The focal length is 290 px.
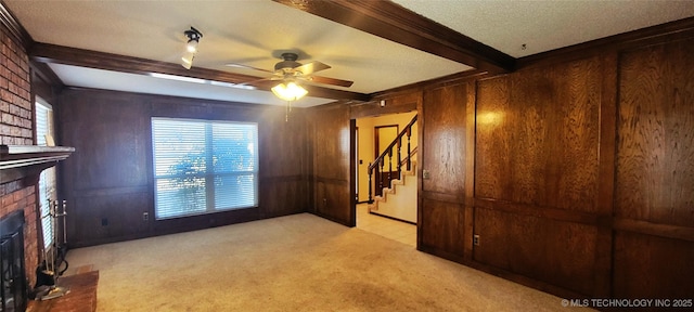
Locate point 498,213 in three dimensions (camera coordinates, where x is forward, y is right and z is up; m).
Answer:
(3.23, 1.66, -0.64)

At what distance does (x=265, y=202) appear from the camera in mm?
5879

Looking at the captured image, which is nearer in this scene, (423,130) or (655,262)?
(655,262)

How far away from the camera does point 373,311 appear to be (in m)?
2.58

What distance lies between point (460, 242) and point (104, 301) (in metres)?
3.73

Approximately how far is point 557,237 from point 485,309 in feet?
3.28

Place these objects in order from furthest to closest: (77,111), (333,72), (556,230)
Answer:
(77,111) > (333,72) > (556,230)

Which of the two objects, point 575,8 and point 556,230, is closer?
point 575,8

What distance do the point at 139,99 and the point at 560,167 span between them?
5619mm

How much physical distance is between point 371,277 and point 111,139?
14.1ft

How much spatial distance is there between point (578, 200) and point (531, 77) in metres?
1.24

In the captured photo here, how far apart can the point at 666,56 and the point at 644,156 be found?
2.47 ft

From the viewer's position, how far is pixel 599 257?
2557 mm

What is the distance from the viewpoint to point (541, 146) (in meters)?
2.86

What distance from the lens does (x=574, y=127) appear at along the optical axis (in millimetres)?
2654

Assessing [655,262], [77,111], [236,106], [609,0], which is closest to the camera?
[609,0]

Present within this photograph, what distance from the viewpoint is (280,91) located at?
292cm

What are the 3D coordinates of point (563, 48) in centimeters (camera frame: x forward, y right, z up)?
(264, 194, 97)

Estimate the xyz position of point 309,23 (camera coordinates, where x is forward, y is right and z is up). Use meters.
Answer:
(2.09, -0.26, 0.94)

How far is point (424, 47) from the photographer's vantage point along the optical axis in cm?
228

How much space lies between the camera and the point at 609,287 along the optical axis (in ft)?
8.23

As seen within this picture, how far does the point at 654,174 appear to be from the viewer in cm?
227
